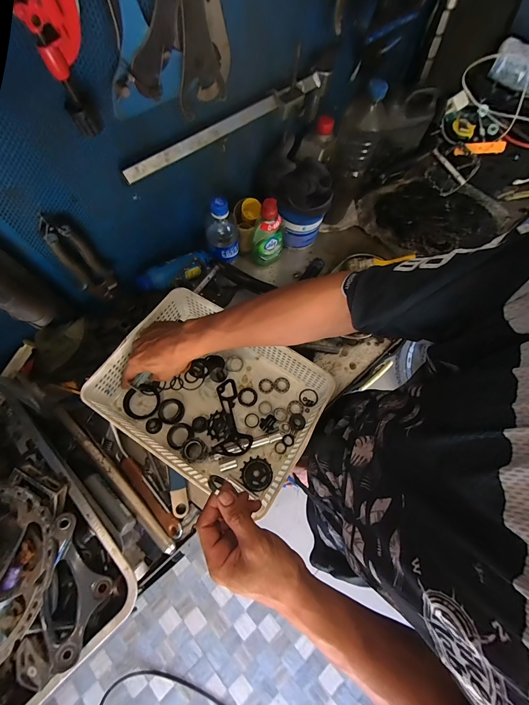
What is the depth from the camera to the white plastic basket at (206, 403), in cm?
49.6
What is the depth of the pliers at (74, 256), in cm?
46.7
